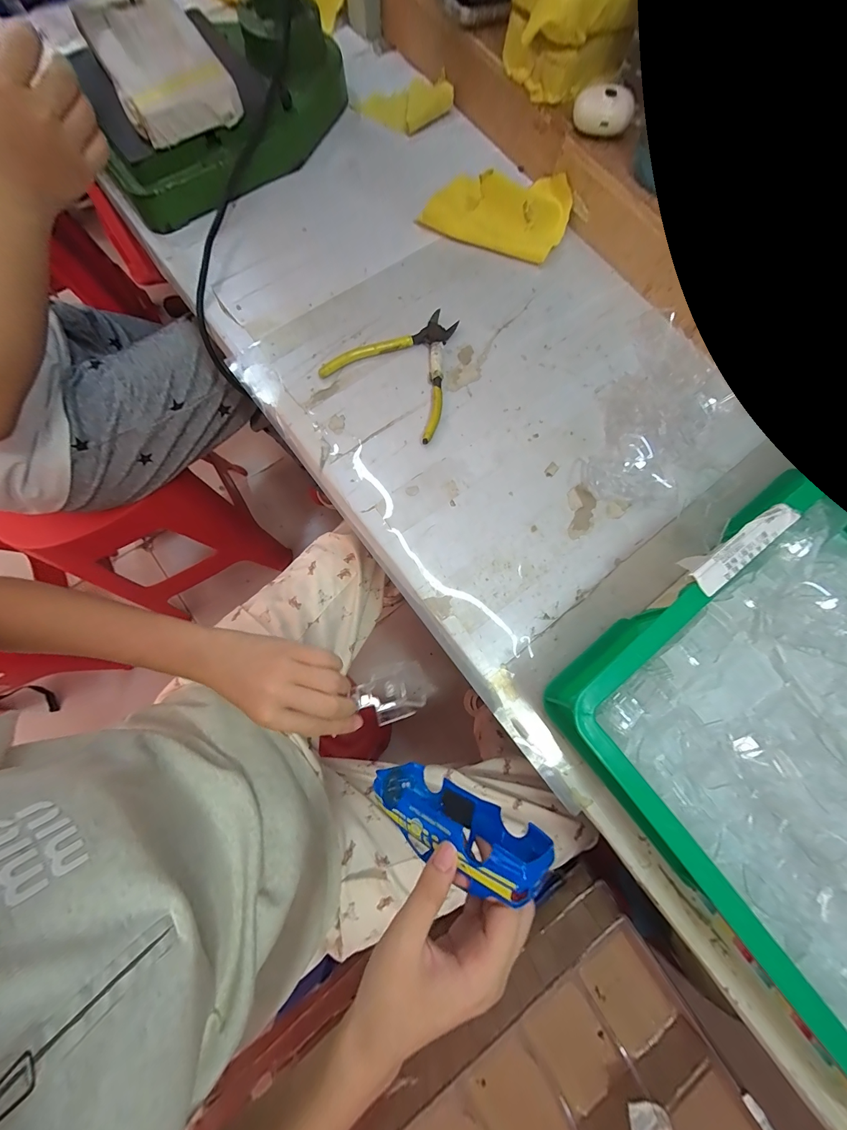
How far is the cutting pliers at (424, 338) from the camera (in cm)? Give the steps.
Edges: (321, 365), (433, 436)
Real span across the view: about 13.7 cm
Span in pixels = sqrt((433 - 321)^2 + (436 - 365)^2) = 133 px
Focal length: about 360 px
Depth = focal length * real span / span in pixels = 360 * 13.7 / 133 = 37.1 cm
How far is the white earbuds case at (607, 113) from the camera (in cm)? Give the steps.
Edges: (572, 110), (635, 110)
Real span across the view: about 6.6 cm
Span in pixels = 635 - 572 = 63 px
Depth = focal length * real span / span in pixels = 360 * 6.6 / 63 = 37.7 cm
